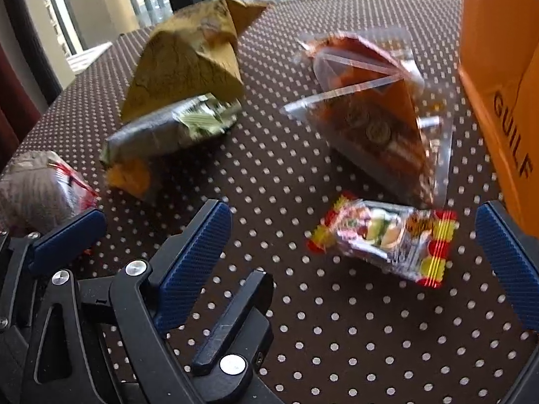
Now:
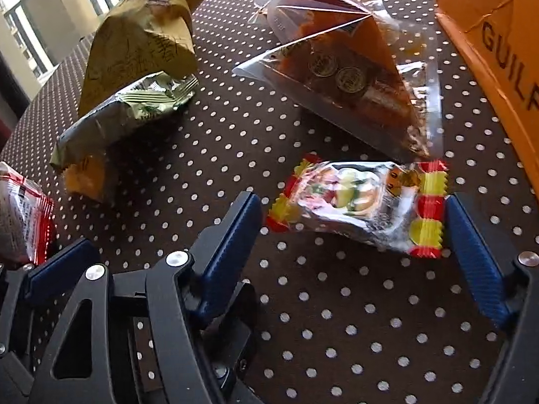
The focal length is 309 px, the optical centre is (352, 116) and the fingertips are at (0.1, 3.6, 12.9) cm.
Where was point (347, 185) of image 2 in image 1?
[376, 223]
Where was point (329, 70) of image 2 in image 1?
[361, 122]
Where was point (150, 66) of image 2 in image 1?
[197, 84]
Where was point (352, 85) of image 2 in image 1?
[379, 136]
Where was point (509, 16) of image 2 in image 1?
[516, 94]
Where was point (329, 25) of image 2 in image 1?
[364, 78]
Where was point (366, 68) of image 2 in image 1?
[392, 123]
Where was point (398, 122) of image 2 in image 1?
[412, 172]
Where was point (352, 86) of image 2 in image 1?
[379, 137]
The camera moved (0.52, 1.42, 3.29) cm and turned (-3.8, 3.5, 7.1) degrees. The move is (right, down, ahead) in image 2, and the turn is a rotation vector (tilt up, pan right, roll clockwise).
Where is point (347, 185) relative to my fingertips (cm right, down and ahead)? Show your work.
Same point in image 1: (376, 223)
Lens distortion: too large to triangulate
Estimated depth: about 11.4 cm
Right of the camera = (x - centre x) * depth / focal length = (347 - 352) * 11.4 / 309 = -0.2 cm
Down from the camera = (y - centre y) * depth / focal length = (185 - 116) * 11.4 / 309 = 2.5 cm
From the fingertips = (right, down, depth) - fingertips = (-0.2, 2.5, 11.4) - (0.1, 3.6, 12.9) = (-0.3, -1.1, -1.5) cm
Between the fingers? maybe
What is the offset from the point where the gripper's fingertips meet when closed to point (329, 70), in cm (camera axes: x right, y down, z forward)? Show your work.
Same point in image 1: (361, 122)
Lens distortion: small
Without the rotation = (361, 122) rotated by (3.8, -3.5, -7.1) degrees = (342, 102)
Shift in y = 102 - 70 = 32 px
Pixels from centre = 102 - 116 = -14 px
Depth = (focal length * move down - pixels from centre * move ahead) / shift = (309 * 1.42 - (-14) * 3.29) / 32 = (438.78 - (-46.06)) / 32 = 484.84 / 32 = 15.2 cm
Right of the camera = (x - centre x) * depth / focal length = (329 - 352) * 15.2 / 309 = -1.1 cm
Down from the camera = (y - centre y) * depth / focal length = (70 - 116) * 15.2 / 309 = -2.3 cm
From the fingertips = (right, down, depth) - fingertips = (-1.1, -2.3, 15.2) - (0.1, 3.6, 12.9) = (-1.2, -5.9, 2.3) cm
Between the fingers? no
